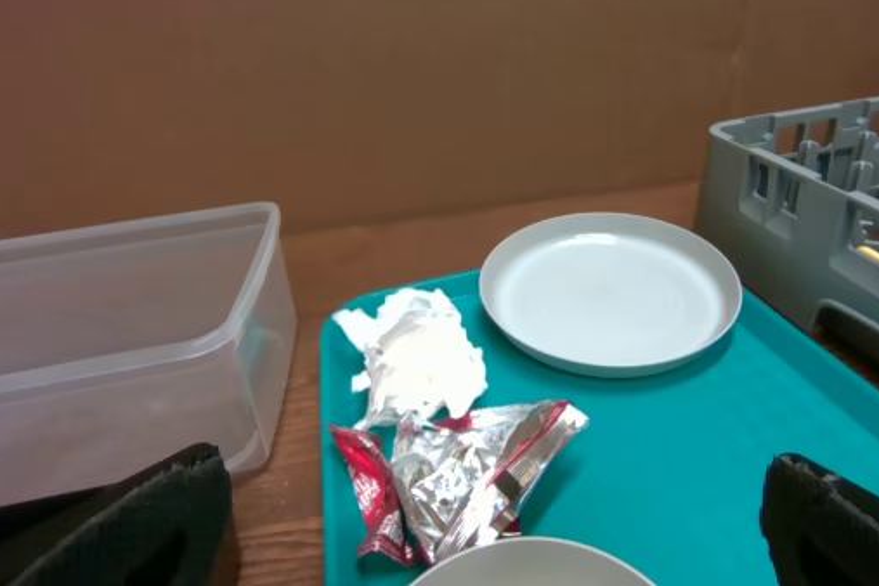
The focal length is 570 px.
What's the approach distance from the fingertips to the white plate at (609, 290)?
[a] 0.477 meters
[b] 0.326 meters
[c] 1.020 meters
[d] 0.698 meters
b
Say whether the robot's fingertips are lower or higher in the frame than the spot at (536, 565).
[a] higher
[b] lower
a
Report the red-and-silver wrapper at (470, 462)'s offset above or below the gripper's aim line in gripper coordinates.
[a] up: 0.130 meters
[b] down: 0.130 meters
b
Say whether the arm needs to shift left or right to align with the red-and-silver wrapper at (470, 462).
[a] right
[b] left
b
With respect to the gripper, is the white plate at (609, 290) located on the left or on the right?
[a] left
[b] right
b
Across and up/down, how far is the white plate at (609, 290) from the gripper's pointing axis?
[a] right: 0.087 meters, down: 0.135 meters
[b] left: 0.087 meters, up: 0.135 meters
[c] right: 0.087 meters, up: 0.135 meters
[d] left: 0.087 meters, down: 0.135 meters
a
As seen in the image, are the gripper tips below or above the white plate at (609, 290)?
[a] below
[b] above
a
